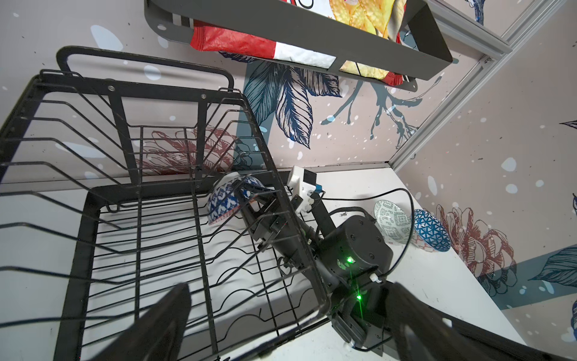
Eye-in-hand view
Seen from the wrist camera, the dish rack near (103, 241) is offset from the fingertips by 288 millimeters left.
Looking down the gripper's axis, the fingertips are behind the dish rack near (103, 241) by 185 millimeters.
